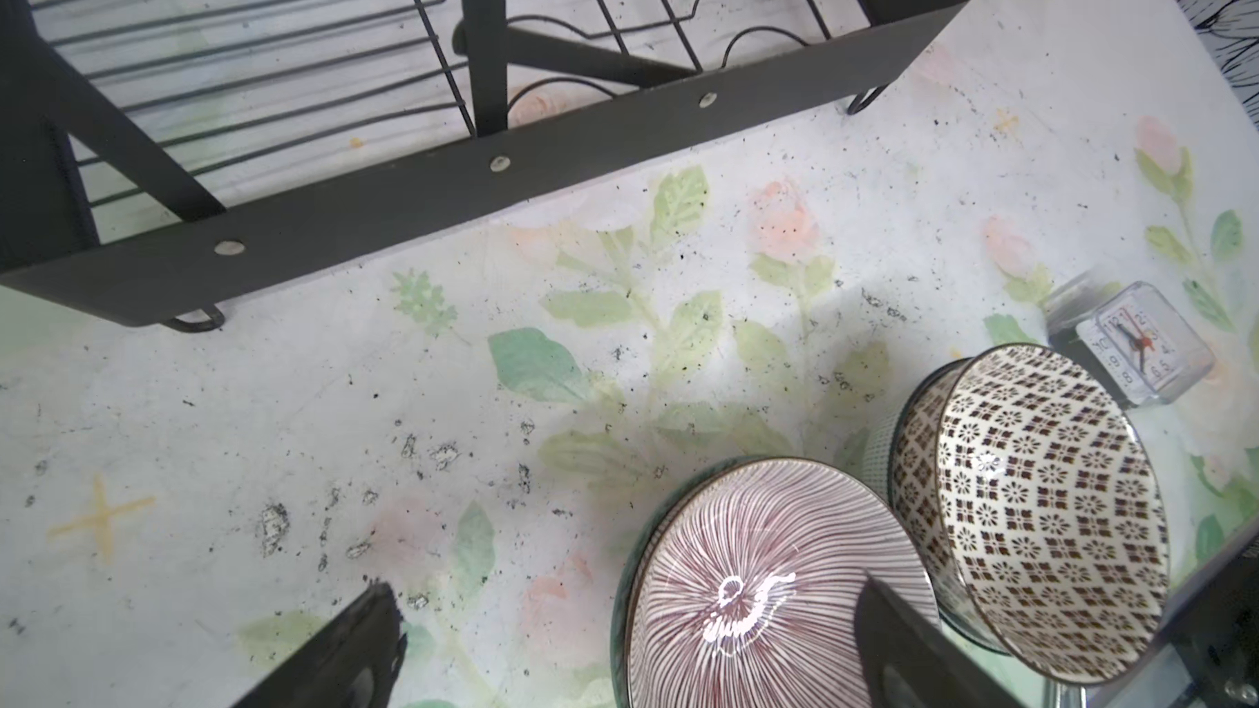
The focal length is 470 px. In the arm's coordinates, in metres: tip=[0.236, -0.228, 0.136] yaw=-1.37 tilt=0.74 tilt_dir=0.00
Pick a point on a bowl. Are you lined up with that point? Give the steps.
Bowl: pixel (759, 553)
Where the gripper would land, going straight down: (573, 540)
Offset right in the image ≈ 0.074 m
Offset up in the image ≈ -0.003 m
Image right, in the arm's axes = (cos(yaw), sin(yaw)) = (cos(-1.37), sin(-1.37)) = (0.199, -0.980)
Image up, in the arm's axes = (-sin(yaw), cos(yaw)) = (0.980, 0.199)
Move = offset right × image right + offset up × image up = 0.074 × (0.199, -0.980) + (-0.003) × (0.980, 0.199) = (0.012, -0.073) m
Target = tip + move = (0.236, -0.228) + (0.012, -0.073) = (0.248, -0.301) m
Length of the move = √(0.012² + (-0.073)²) = 0.074 m
Lined up (within 0.02 m)? 0.074 ≥ 0.02, so no
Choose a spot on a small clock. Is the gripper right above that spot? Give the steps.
Small clock: pixel (1132, 340)
Where the gripper would land, going straight down: (573, 540)
Offset right in the image ≈ 0.324 m
Offset up in the image ≈ 0.098 m
Image right, in the arm's axes = (cos(yaw), sin(yaw)) = (cos(-1.37), sin(-1.37)) = (0.199, -0.980)
Image up, in the arm's axes = (-sin(yaw), cos(yaw)) = (0.980, 0.199)
Move = offset right × image right + offset up × image up = 0.324 × (0.199, -0.980) + 0.098 × (0.980, 0.199) = (0.161, -0.298) m
Target = tip + move = (0.236, -0.228) + (0.161, -0.298) = (0.397, -0.526) m
Length of the move = √(0.161² + (-0.298)²) = 0.339 m
Lined up (within 0.02 m)? 0.339 ≥ 0.02, so no
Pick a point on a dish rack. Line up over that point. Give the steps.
Dish rack: pixel (256, 112)
Where the gripper would land, going straight down: (573, 540)
Offset right in the image ≈ -0.155 m
Offset up in the image ≈ 0.182 m
Image right, in the arm's axes = (cos(yaw), sin(yaw)) = (cos(-1.37), sin(-1.37)) = (0.199, -0.980)
Image up, in the arm's axes = (-sin(yaw), cos(yaw)) = (0.980, 0.199)
Move = offset right × image right + offset up × image up = -0.155 × (0.199, -0.980) + 0.182 × (0.980, 0.199) = (0.148, 0.188) m
Target = tip + move = (0.236, -0.228) + (0.148, 0.188) = (0.384, -0.040) m
Length of the move = √(0.148² + 0.188²) = 0.239 m
Lined up before the move (within 0.02 m)? 0.239 ≥ 0.02, so no
